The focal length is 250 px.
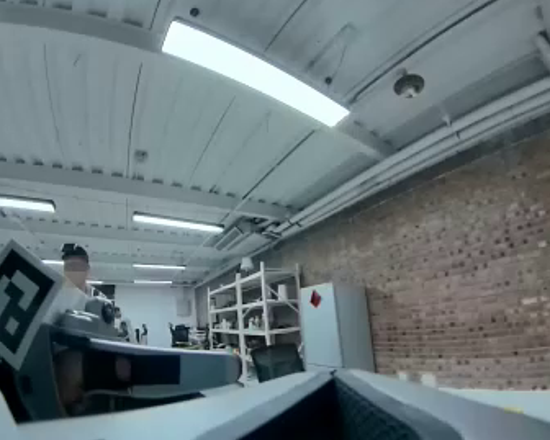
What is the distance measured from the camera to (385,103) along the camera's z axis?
6.158 ft

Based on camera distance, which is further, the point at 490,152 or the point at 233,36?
the point at 490,152

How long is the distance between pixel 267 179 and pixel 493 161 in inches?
94.50

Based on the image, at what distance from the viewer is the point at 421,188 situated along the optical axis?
7.079 feet

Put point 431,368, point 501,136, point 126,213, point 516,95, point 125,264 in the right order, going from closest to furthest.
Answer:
1. point 516,95
2. point 501,136
3. point 431,368
4. point 126,213
5. point 125,264

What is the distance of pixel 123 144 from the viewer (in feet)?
7.528

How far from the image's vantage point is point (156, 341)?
4.909 m

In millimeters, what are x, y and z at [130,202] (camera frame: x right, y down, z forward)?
(-1990, -271, 3348)

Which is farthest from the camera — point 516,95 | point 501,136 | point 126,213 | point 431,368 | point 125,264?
point 125,264

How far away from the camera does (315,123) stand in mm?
1910

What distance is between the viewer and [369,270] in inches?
100.92

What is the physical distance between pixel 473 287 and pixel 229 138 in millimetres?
2536

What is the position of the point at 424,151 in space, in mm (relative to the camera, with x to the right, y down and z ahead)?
(1263, -634, 1873)

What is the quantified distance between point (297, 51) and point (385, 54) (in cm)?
60.0

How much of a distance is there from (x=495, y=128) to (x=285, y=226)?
8.892ft

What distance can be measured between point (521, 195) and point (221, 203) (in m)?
3.221

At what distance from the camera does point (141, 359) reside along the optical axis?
140 millimetres

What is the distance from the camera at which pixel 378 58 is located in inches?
58.53

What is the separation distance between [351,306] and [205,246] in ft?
10.615

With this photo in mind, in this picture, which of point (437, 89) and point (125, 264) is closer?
point (437, 89)

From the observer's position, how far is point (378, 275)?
7.979 ft

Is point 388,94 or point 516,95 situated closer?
point 516,95

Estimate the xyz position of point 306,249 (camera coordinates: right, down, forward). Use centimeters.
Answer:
(46.0, 43.1, 360.3)
